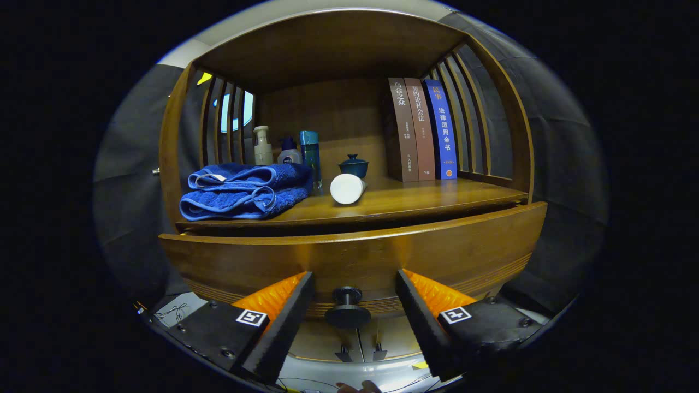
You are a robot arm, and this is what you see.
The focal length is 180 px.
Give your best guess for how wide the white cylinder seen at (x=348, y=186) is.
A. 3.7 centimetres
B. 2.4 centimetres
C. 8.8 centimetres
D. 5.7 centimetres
A
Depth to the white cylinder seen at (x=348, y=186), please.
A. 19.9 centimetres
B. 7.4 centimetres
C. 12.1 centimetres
A
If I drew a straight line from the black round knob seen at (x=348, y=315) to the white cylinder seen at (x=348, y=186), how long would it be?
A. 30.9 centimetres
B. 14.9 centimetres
B
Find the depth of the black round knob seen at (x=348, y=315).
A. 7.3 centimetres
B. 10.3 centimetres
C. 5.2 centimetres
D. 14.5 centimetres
B
